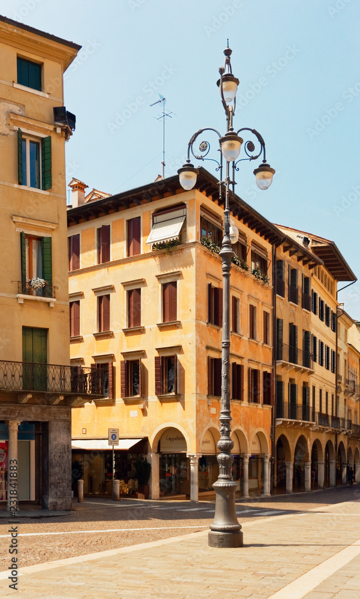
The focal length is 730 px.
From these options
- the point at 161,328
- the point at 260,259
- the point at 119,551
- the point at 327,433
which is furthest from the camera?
the point at 327,433

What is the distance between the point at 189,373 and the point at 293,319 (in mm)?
13437

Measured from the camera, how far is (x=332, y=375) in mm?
53344

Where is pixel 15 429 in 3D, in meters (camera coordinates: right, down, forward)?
(-5.09, 4.05, 22.48)

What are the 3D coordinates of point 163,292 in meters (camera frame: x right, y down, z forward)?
(-0.73, -0.30, 31.89)

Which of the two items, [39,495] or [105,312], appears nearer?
[39,495]

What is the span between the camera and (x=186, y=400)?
99.2 feet

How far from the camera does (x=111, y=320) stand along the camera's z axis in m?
33.6

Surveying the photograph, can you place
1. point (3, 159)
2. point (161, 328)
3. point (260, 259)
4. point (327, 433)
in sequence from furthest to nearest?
point (327, 433)
point (260, 259)
point (161, 328)
point (3, 159)

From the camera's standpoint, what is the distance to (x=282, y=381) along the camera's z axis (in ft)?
131

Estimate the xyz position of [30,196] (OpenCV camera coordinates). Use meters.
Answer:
(-4.96, -3.41, 24.00)

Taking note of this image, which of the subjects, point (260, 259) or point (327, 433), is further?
point (327, 433)

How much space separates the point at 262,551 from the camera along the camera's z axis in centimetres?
1273

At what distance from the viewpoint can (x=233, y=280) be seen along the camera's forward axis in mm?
34000

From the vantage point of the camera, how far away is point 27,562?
447 inches

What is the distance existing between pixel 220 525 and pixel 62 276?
1336 cm

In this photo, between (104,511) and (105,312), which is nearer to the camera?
(104,511)

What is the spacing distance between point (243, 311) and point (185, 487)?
8.90m

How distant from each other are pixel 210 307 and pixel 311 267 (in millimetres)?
15750

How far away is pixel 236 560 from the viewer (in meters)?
11.5

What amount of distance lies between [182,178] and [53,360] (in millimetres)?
10783

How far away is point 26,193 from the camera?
2389cm

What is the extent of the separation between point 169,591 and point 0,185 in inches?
671
